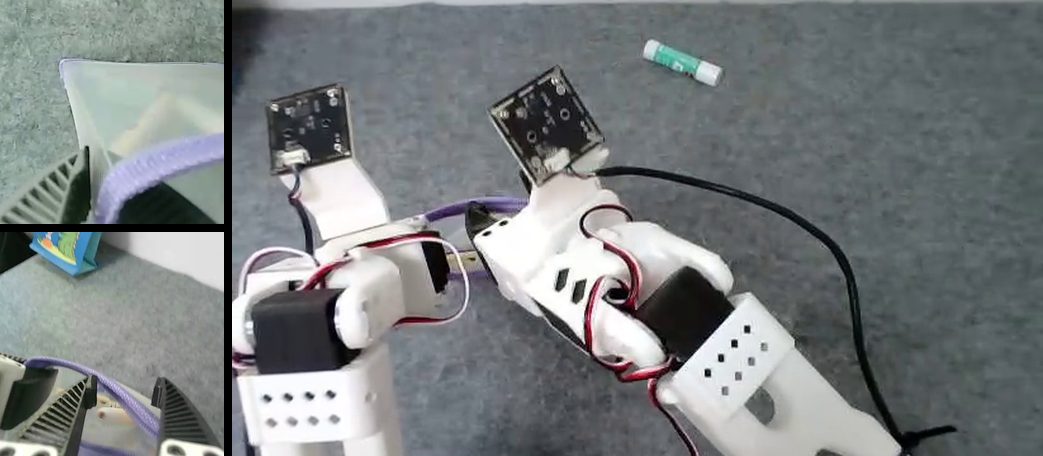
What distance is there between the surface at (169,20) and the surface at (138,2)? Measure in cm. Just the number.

2.3

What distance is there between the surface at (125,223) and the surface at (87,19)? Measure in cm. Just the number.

17.9

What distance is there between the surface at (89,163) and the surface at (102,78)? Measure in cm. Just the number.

11.2

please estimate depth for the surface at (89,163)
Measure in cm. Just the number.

14.0

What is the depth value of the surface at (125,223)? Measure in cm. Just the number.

10.5

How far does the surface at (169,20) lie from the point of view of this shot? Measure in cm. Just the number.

26.7

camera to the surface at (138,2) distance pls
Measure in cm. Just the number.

26.4

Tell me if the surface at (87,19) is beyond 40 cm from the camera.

No.

